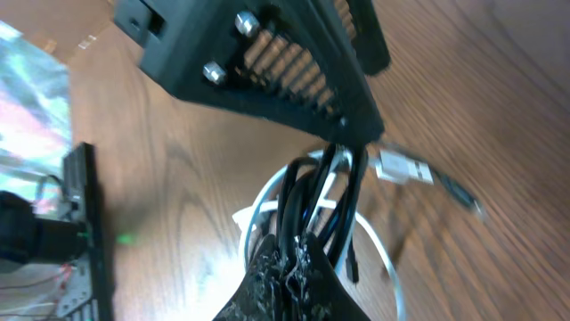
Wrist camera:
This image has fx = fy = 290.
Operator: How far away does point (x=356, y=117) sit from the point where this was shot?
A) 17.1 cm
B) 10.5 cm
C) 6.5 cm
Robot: B
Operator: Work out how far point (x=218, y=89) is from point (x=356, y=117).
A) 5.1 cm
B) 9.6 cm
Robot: A
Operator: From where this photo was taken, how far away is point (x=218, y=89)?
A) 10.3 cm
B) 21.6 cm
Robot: A
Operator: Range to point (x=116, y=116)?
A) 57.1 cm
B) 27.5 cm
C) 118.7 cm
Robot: A
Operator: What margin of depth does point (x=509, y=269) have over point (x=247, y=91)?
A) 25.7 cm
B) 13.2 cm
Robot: B
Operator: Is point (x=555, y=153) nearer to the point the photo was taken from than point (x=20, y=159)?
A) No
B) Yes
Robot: B
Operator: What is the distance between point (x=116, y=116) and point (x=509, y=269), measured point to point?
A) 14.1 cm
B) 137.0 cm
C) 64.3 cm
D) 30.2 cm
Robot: C
